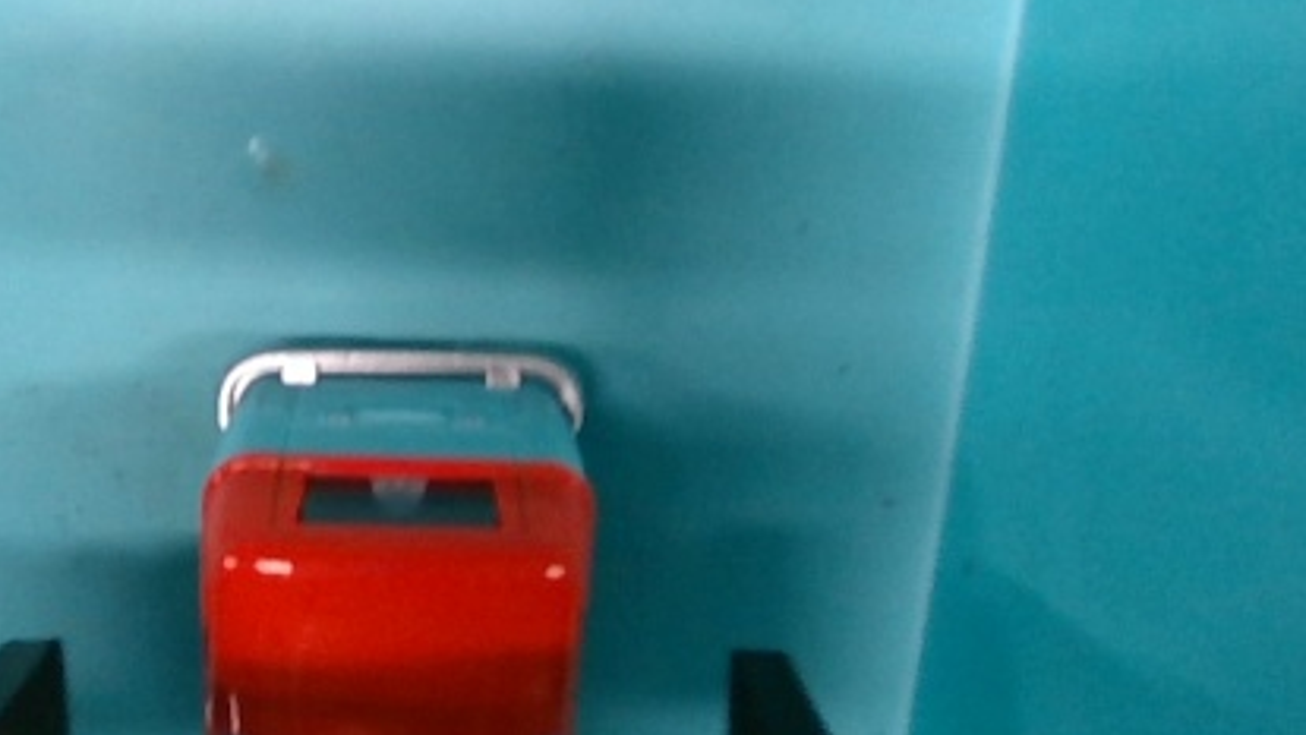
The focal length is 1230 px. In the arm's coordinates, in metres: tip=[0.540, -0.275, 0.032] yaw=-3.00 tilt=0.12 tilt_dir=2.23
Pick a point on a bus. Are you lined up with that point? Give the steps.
Bus: at (395, 701)
Spot straight below the gripper: (406, 689)
Offset right in the image ≈ -0.001 m
Offset up in the image ≈ 0.015 m
Image right, in the arm's axes = (cos(yaw), sin(yaw)) = (cos(-3.00), sin(-3.00)) = (-0.990, -0.141)
Image up, in the arm's axes = (-sin(yaw), cos(yaw)) = (0.141, -0.990)
Move = offset right × image right + offset up × image up = -0.001 × (-0.990, -0.141) + 0.015 × (0.141, -0.990) = (0.003, -0.015) m
Target = tip + move = (0.540, -0.275) + (0.003, -0.015) = (0.543, -0.290) m
Length of the move = √(0.003² + (-0.015)²) = 0.015 m
Lined up (within 0.02 m)? 0.015 < 0.02, so yes
